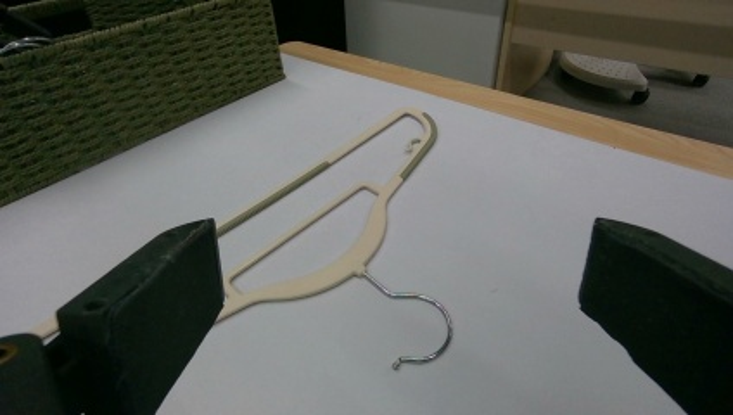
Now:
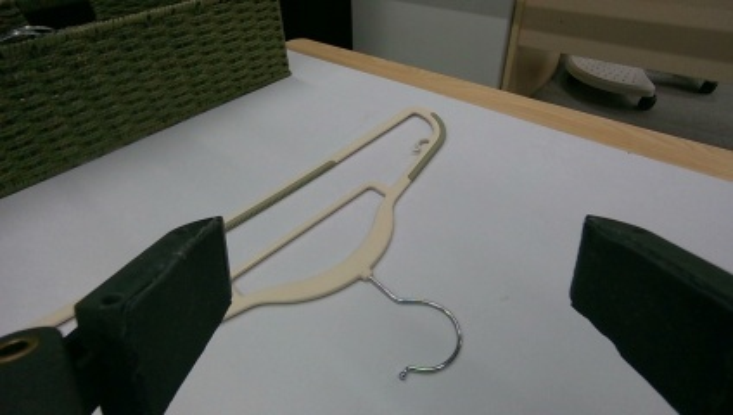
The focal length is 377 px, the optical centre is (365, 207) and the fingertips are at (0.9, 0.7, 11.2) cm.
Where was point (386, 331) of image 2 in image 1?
[380, 324]
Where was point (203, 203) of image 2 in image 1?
[200, 205]
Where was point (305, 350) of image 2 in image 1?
[302, 344]
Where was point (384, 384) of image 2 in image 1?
[378, 375]
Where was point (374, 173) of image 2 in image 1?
[367, 173]
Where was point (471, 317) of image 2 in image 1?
[463, 309]
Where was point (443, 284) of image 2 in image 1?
[435, 279]
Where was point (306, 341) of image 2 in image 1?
[303, 336]
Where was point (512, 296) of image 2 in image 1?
[503, 289]
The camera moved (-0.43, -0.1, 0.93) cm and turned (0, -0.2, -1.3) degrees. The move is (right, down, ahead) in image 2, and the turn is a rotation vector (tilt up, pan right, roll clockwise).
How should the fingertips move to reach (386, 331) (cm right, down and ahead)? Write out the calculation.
In image 1: (380, 324)
Lens distortion: small
Without the rotation = (380, 324) rotated by (0, 0.2, 1.3) degrees = (379, 324)
Parallax in x = 379 − 386 = -7 px, too small to triangulate
Depth by eye ≈ 22.7 cm
Right of the camera = (x − centre x) × depth / focal length = (386 − 365) × 22.7 / 377 = 1.3 cm
Down from the camera = (y − centre y) × depth / focal length = (331 − 207) × 22.7 / 377 = 7.5 cm
Offset = (right, down, depth) − fingertips = (1.3, 7.5, 22.7) − (0.9, 0.7, 11.2) = (0.4, 6.8, 11.5) cm
Would the fingertips close on that exact spot? no
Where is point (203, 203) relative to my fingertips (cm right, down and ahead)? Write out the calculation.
In image 1: (200, 205)
Lens distortion: small
Without the rotation = (200, 205) rotated by (0, 0.2, 1.3) degrees = (202, 201)
Parallax in y = 201 − 203 = -2 px, too small to triangulate
Depth by eye ≈ 33.0 cm
Right of the camera = (x − centre x) × depth / focal length = (203 − 365) × 33.0 / 377 = -14.2 cm
Down from the camera = (y − centre y) × depth / focal length = (203 − 207) × 33.0 / 377 = -0.4 cm
Offset = (right, down, depth) − fingertips = (-14.2, -0.4, 33.0) − (0.9, 0.7, 11.2) = (-15.1, -1.1, 21.8) cm
Would the fingertips close on that exact spot? no
